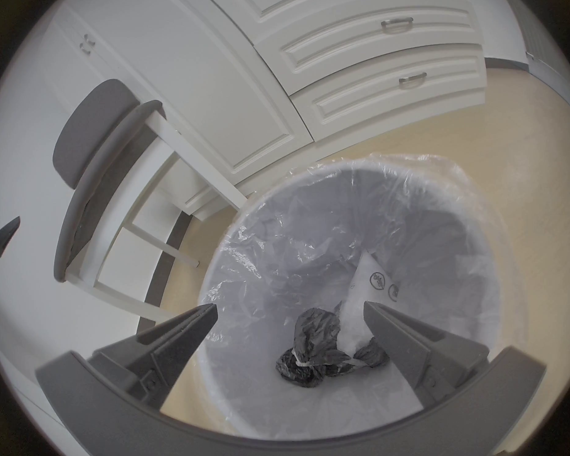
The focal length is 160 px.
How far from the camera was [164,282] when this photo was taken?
788mm

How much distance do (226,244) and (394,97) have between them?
631 millimetres

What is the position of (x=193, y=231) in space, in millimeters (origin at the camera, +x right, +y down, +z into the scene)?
(-586, 21, 933)

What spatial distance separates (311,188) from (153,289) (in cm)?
103.6

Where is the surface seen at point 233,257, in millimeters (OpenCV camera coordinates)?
(-56, 32, 168)

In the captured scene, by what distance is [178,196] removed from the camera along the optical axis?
751mm

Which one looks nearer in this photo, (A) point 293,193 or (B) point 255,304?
(A) point 293,193

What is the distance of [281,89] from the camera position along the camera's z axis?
1.256ft

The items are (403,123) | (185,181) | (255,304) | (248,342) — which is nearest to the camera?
(248,342)

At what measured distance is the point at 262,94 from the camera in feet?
1.296

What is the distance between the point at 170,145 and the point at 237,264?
0.704 feet

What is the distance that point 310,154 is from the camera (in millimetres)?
572

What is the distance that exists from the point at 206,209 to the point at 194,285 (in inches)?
16.85

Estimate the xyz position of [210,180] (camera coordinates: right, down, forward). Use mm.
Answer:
(-131, -84, 261)

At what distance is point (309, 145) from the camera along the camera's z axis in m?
0.540

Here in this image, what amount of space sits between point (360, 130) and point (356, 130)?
14mm

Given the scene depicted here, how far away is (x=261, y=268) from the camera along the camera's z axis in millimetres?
176

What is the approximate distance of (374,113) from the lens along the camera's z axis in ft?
1.357

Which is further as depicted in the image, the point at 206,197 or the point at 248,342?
the point at 206,197

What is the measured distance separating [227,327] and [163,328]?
0.352 ft

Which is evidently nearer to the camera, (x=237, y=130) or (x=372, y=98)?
(x=372, y=98)

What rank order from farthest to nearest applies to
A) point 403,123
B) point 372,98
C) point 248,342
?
point 403,123 > point 372,98 > point 248,342

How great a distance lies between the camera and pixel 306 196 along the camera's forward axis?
0.493 ft
